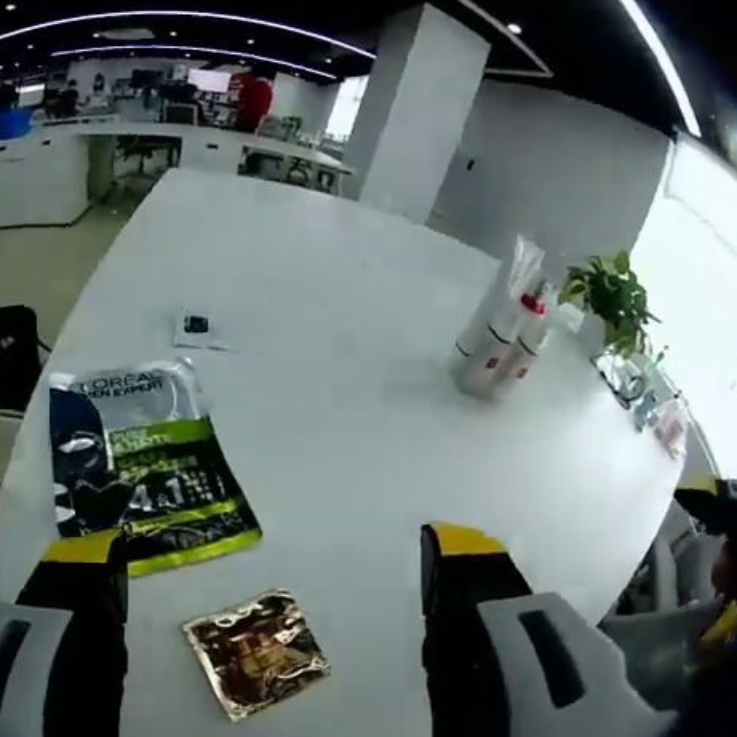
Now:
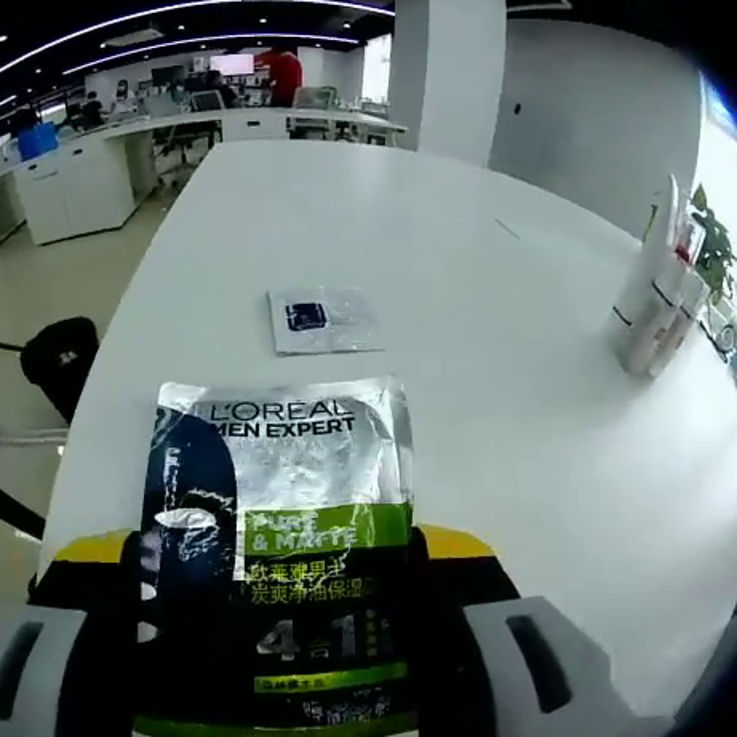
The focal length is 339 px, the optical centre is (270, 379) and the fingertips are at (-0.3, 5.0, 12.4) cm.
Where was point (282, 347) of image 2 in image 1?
[177, 342]
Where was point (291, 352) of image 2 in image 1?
[182, 344]
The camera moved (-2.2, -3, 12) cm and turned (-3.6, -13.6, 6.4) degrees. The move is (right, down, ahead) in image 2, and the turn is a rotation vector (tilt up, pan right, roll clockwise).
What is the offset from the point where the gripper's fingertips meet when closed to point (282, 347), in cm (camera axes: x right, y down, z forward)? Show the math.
In image 1: (177, 342)
Lens distortion: too large to triangulate
Depth ≈ 18.2 cm
Right of the camera = (x − centre x) × depth / focal length = (282 − 270) × 18.2 / 339 = 0.6 cm
Down from the camera = (y − centre y) × depth / focal length = (347 − 379) × 18.2 / 339 = -1.7 cm
From the fingertips = (right, down, depth) − fingertips = (0.6, -1.7, 18.2) − (-0.3, 5.0, 12.4) = (0.9, -6.7, 5.8) cm
Between the fingers? no
